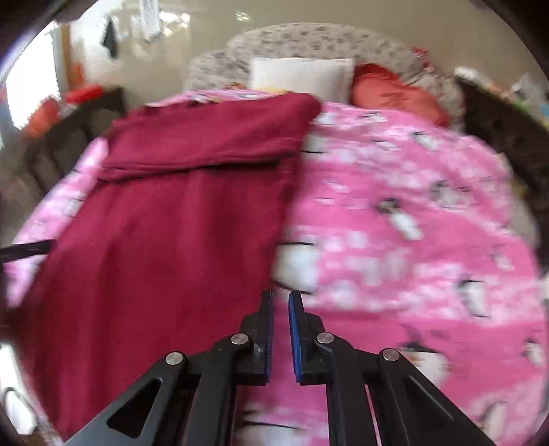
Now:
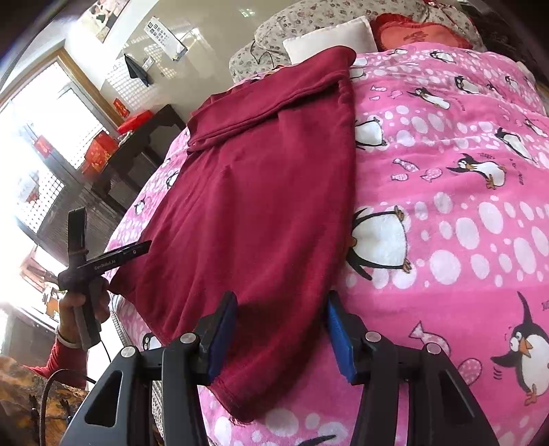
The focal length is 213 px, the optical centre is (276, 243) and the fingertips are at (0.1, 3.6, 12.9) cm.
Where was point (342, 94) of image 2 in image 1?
[283, 181]
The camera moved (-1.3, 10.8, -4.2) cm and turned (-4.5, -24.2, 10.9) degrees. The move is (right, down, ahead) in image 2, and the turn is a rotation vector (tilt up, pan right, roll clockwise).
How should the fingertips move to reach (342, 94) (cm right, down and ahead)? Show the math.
Match in image 1: (283, 181)
Lens distortion: too large to triangulate
Depth by eye: about 20.6 cm
Right of the camera: about 8.2 cm
Down from the camera: about -18.4 cm
Offset = (right, down, depth) - fingertips = (8.2, -18.4, 20.6) - (0.1, 3.6, 12.9) = (8.1, -22.0, 7.7) cm
Would the fingertips close on that exact spot? no
